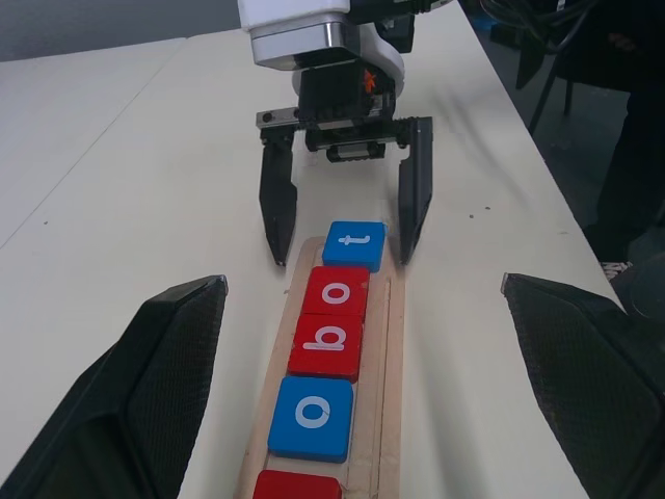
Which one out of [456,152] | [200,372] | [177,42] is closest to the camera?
[200,372]

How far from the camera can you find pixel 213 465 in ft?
0.55

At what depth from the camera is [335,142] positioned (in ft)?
0.78

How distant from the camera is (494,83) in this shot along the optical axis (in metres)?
0.36

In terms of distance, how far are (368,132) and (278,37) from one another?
0.290 ft

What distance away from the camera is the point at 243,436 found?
172 millimetres

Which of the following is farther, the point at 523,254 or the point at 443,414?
the point at 523,254

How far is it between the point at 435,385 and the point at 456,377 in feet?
0.03

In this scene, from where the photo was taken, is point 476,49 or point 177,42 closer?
point 476,49

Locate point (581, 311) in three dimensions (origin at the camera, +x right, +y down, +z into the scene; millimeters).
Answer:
(45, 10, 74)

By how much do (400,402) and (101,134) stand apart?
0.41 m

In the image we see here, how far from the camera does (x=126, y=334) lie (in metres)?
0.07

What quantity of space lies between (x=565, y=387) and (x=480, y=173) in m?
0.23

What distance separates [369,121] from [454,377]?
0.442 feet

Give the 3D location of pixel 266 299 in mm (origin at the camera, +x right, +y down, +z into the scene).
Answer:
(-37, 24, 222)

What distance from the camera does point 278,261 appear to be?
0.769ft

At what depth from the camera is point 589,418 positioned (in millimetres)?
71

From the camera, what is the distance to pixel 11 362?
0.22m

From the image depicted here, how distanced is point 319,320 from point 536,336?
11.0 centimetres

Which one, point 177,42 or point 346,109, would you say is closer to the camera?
point 346,109

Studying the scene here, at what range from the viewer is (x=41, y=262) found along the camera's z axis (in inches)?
10.90

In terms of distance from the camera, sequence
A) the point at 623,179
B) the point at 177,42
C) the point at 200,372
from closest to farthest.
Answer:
the point at 200,372 < the point at 177,42 < the point at 623,179

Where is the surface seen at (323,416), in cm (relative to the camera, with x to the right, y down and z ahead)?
(-0.4, 6.1, 15.3)
